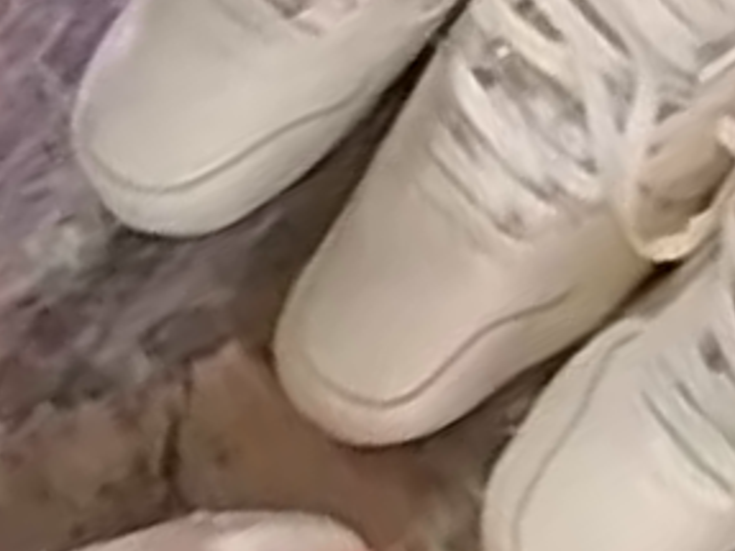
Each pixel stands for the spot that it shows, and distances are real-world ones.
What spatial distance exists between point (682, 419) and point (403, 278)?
100 mm

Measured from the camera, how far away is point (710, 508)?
0.580 m

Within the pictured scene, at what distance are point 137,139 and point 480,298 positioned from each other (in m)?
0.121

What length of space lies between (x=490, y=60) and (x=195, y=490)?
0.182m

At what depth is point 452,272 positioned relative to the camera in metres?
0.612

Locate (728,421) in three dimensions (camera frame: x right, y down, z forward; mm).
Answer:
(107, 44, 570)

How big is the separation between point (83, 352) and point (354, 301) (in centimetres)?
10.7

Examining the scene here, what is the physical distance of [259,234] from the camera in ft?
2.171

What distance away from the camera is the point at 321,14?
60.2 centimetres

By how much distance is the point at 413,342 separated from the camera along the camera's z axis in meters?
0.611

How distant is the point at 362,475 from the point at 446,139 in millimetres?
124

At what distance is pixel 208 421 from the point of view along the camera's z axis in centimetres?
66.0

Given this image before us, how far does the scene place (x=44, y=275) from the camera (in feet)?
2.195

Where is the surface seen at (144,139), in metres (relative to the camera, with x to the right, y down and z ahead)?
(-0.071, -0.044, 0.626)

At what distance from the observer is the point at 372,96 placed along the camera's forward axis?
0.645 m

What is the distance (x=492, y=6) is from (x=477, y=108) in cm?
3.2

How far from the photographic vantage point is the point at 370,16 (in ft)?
1.983

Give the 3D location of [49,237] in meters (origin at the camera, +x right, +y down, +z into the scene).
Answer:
(-0.107, -0.013, 0.671)
